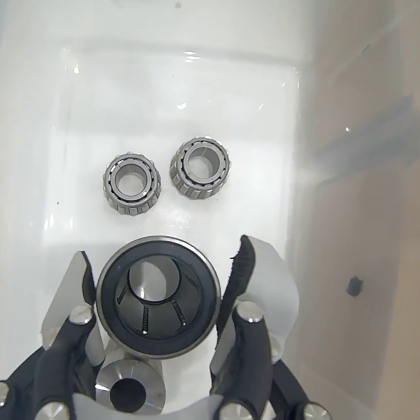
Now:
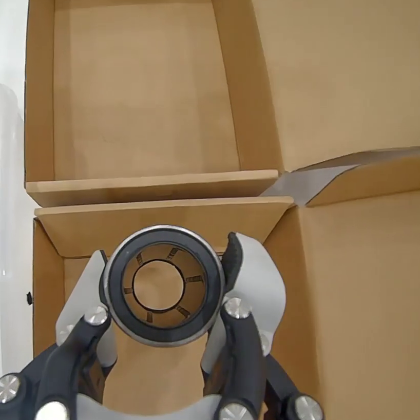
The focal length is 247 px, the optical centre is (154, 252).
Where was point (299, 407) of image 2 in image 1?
on the gripper
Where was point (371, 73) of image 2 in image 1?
out of view
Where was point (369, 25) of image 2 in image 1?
out of view
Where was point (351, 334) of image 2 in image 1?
out of view
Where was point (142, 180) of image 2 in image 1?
out of view
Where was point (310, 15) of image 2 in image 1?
out of view
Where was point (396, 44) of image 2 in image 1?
out of view
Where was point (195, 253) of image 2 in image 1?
moved
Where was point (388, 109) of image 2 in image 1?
out of view
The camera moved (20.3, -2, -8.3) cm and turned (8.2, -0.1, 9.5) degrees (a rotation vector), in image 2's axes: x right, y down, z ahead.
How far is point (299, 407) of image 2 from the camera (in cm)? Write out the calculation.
In image 1: it moves with the camera, so can't triangulate
Depth by eye ≈ 6.8 cm
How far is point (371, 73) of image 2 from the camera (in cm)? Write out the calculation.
In image 1: out of view, so can't triangulate
Depth by eye ≈ 18.7 cm
